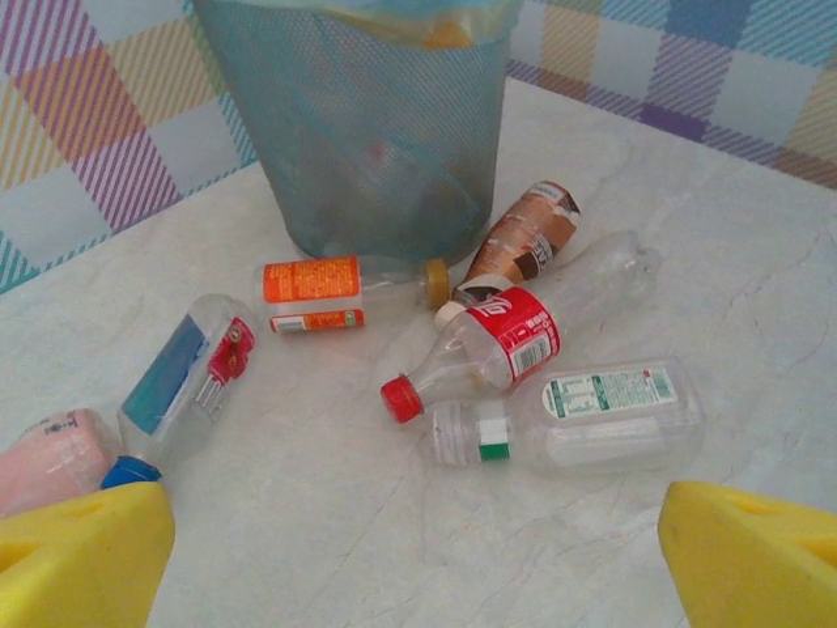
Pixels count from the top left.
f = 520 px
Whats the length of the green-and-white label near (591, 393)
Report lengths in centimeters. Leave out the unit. 7.6
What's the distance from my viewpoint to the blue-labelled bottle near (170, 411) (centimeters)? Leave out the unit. 35.7
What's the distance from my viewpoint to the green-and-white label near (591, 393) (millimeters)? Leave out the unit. 316
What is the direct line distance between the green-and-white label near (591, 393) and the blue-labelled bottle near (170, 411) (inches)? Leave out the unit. 11.1
